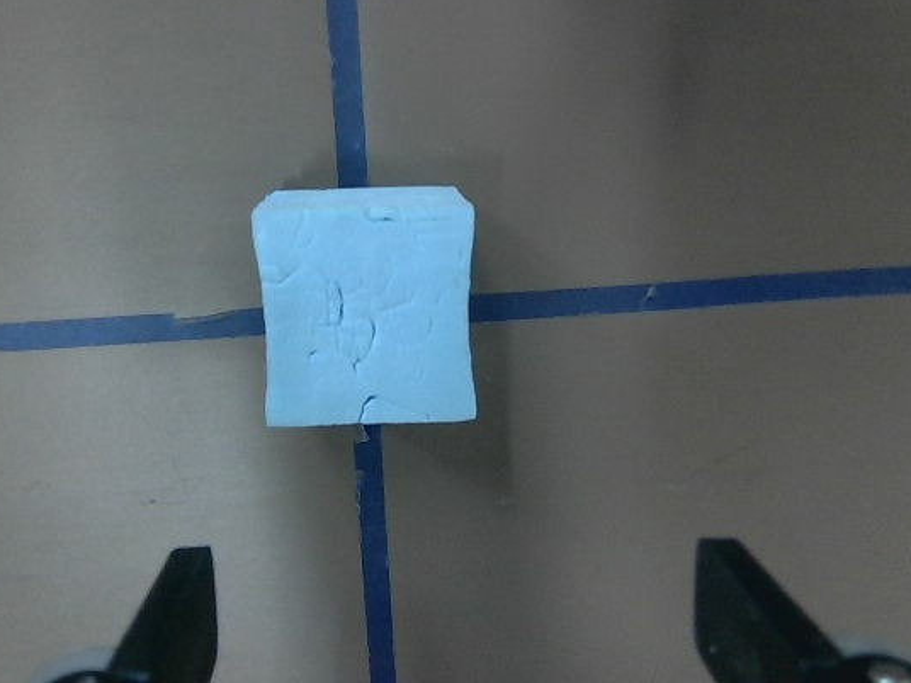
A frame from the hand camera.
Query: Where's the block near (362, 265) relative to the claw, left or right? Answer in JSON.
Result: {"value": "left"}
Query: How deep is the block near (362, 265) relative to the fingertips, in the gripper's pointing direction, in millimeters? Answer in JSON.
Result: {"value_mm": 53}
